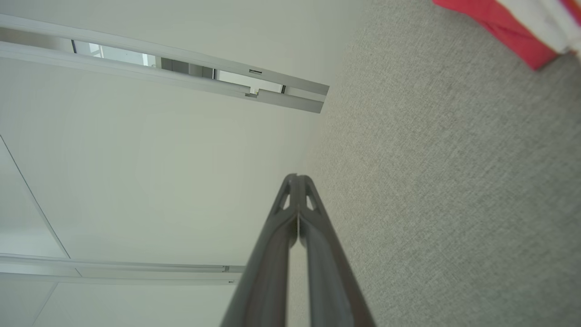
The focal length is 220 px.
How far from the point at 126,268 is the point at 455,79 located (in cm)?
132.7

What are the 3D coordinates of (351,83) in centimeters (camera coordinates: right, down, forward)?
(8.3, -10.4, 29.8)

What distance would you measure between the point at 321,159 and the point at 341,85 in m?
0.115

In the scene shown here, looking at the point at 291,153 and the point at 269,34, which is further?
the point at 291,153

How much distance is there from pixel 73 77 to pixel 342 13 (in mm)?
730

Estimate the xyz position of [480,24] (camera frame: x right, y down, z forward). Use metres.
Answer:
(0.122, -0.087, 0.136)

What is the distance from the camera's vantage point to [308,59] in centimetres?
63.7

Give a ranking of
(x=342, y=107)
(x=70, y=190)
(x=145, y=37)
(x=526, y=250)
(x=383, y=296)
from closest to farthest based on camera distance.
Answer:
(x=526, y=250) < (x=383, y=296) < (x=342, y=107) < (x=145, y=37) < (x=70, y=190)

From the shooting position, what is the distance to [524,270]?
3.96 inches

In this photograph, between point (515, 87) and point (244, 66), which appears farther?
point (244, 66)

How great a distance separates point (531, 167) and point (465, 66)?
7.6 centimetres

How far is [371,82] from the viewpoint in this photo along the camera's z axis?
0.816 feet

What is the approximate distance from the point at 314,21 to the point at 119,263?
4.124 ft

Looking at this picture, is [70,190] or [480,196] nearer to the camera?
[480,196]

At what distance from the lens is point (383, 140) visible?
0.688 ft

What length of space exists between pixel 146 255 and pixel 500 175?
1224mm

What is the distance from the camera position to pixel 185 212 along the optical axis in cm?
88.6

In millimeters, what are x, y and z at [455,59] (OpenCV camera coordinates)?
(115, -70, 150)

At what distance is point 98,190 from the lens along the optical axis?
772 mm

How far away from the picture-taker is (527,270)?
10.0cm

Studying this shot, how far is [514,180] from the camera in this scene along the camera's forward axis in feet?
0.361

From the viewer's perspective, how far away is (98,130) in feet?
2.161

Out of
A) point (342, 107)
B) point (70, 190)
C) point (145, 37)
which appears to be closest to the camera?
point (342, 107)
